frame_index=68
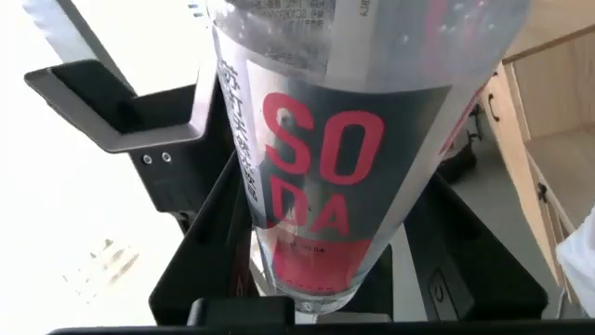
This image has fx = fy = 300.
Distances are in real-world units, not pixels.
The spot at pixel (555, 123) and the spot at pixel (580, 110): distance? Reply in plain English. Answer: roughly 60 mm
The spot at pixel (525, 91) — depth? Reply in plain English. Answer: 837 mm, roughly.
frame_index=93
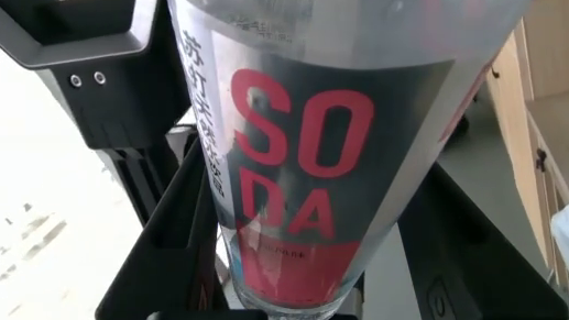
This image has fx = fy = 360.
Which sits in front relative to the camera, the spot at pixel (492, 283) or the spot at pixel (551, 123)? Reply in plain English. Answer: Should be the spot at pixel (492, 283).
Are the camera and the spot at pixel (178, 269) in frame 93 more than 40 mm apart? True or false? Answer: True.
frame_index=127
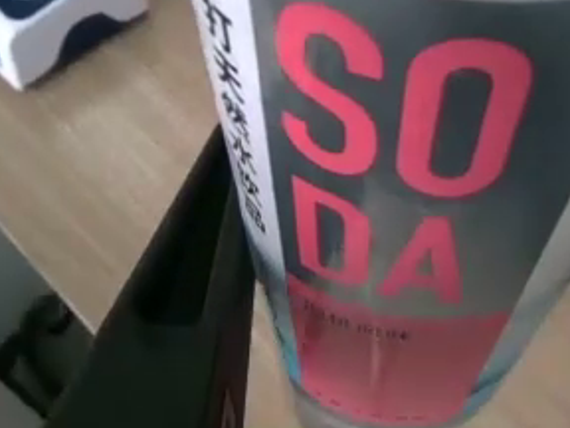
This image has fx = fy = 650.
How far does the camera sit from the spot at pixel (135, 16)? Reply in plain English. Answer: Approximately 459 mm.
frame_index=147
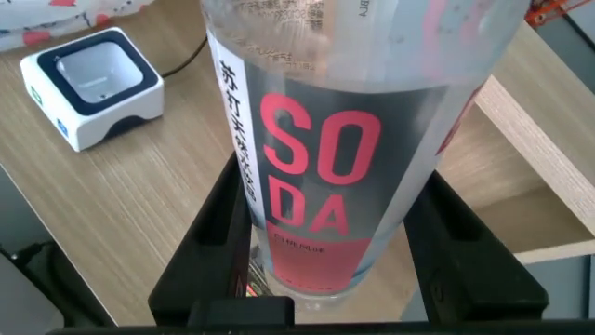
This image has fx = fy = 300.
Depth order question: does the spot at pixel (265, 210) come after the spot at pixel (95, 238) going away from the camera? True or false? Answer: False.
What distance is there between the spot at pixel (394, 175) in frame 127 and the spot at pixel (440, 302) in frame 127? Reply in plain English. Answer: Approximately 26 mm.
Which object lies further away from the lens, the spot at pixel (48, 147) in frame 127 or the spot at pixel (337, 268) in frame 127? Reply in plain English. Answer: The spot at pixel (48, 147) in frame 127 sits farther back.
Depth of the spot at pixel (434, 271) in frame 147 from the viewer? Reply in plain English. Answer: Close to 85 mm.
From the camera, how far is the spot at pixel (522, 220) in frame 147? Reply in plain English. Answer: 382 mm from the camera.
